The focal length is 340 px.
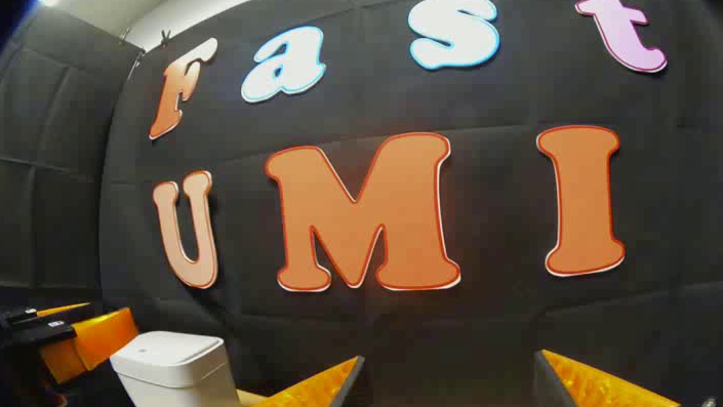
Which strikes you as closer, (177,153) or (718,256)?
(718,256)

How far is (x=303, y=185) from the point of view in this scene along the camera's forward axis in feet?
2.199

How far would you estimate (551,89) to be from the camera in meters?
0.542

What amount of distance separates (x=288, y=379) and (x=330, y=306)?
0.273m

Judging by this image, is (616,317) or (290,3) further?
(290,3)

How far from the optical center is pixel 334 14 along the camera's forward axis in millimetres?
707

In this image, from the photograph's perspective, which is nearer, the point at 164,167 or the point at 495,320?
the point at 495,320

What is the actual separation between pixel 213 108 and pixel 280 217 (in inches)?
14.44

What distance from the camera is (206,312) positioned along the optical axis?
746 millimetres

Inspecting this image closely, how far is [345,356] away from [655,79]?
1.003 m

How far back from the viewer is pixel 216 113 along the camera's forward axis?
2.406 ft

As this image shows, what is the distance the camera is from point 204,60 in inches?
29.61

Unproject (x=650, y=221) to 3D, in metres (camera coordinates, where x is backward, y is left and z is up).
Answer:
(-0.463, -0.563, -0.037)

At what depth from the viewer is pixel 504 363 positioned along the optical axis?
0.550 m

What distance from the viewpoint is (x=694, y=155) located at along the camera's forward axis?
42.4 centimetres

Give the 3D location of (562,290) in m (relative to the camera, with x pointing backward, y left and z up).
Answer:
(-0.518, -0.374, -0.190)

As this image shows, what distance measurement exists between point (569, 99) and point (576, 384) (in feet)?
2.091
